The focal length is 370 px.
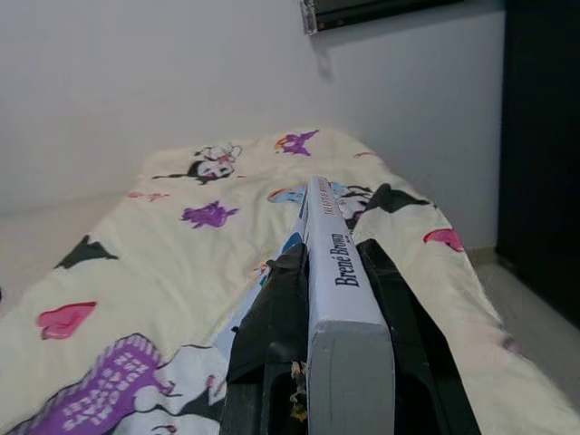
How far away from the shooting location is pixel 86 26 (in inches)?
34.53

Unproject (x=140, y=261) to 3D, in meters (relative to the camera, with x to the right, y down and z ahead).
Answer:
(-0.219, 0.071, 0.529)

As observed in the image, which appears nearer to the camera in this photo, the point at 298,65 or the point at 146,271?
the point at 146,271

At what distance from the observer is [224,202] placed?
0.67 m

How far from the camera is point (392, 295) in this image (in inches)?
2.93

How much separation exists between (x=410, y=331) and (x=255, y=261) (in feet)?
1.39

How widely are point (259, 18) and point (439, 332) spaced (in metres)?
0.96

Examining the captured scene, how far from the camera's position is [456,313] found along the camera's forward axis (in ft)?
1.19

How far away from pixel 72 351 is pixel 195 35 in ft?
2.56

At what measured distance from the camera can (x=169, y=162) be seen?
96.8 centimetres

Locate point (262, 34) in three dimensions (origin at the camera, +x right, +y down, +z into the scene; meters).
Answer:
(-0.070, -0.440, 0.903)

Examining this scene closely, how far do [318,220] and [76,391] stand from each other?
0.33m

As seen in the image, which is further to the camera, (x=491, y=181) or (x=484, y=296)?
(x=491, y=181)

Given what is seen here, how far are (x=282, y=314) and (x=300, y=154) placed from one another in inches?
32.55

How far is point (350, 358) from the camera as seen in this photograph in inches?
2.41

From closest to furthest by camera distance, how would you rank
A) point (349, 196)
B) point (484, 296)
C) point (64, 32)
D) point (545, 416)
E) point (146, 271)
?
point (545, 416)
point (484, 296)
point (146, 271)
point (349, 196)
point (64, 32)

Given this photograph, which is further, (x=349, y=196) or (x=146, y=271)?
(x=349, y=196)

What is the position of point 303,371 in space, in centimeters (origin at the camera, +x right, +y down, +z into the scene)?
(0.2, 2.7, 6.2)

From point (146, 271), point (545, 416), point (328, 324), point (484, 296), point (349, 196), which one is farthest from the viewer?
point (349, 196)

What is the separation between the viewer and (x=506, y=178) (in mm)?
1007

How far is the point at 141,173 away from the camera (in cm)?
97.5

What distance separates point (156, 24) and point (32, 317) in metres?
0.73

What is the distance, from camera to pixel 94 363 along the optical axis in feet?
1.15
